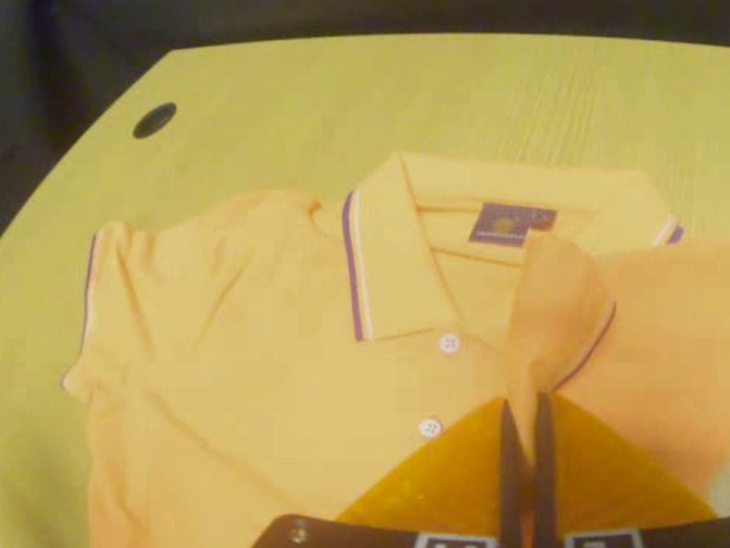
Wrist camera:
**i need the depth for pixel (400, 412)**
8in

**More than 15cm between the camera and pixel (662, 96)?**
yep

